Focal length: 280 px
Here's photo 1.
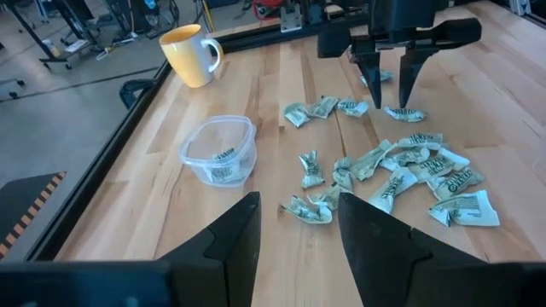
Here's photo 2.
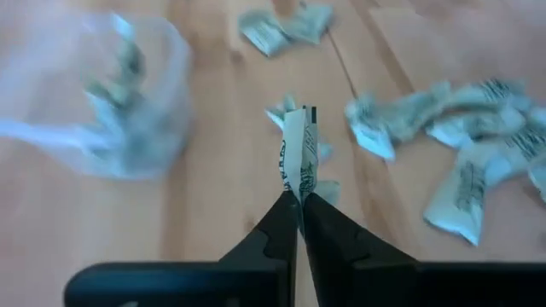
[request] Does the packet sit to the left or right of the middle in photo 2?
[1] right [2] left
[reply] 1
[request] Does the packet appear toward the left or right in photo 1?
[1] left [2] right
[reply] 2
